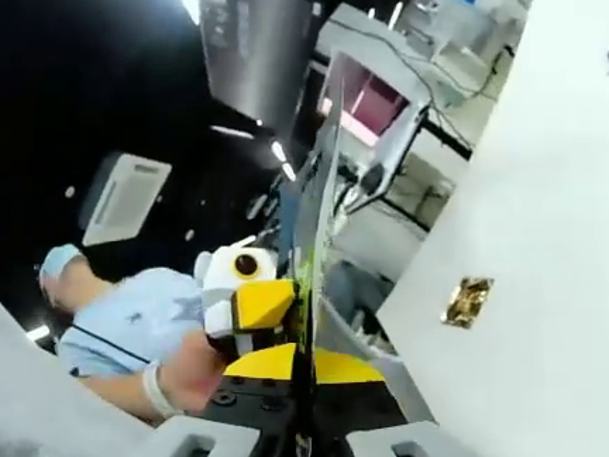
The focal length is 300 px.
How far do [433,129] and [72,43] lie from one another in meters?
2.020

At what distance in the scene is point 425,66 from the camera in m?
3.233

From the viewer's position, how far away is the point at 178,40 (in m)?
1.983

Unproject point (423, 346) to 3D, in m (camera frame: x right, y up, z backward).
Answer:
(0.148, -0.149, -0.333)

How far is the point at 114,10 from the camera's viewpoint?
125.8cm

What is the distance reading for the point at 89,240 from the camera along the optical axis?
2134 mm

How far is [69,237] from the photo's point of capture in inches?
80.62

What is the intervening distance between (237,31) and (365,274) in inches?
60.68

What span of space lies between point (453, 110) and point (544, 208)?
4.075 meters

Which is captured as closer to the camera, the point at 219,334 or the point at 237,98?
the point at 219,334

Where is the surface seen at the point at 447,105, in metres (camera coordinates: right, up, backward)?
(1.978, 1.666, -3.512)

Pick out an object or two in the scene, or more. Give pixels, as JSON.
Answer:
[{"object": "card", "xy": [320, 196]}]

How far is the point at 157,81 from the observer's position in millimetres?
2095

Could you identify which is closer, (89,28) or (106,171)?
(89,28)

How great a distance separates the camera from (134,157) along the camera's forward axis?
216.9 centimetres

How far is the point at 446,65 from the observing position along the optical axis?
8.916 feet

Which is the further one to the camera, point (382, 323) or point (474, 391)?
point (382, 323)

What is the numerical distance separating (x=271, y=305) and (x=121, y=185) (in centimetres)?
260.6
